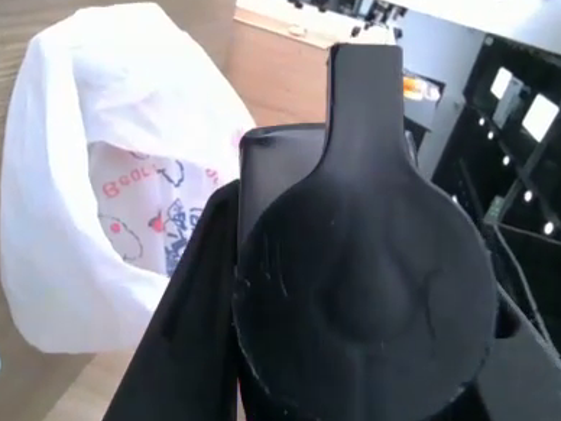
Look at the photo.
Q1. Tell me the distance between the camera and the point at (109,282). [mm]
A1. About 355 millimetres.

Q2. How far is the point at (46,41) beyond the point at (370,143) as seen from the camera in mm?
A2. About 254 millimetres.

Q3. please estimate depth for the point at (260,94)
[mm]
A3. About 816 millimetres.

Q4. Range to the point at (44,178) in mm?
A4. About 304 millimetres.

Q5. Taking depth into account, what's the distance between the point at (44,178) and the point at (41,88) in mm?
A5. About 57 millimetres.

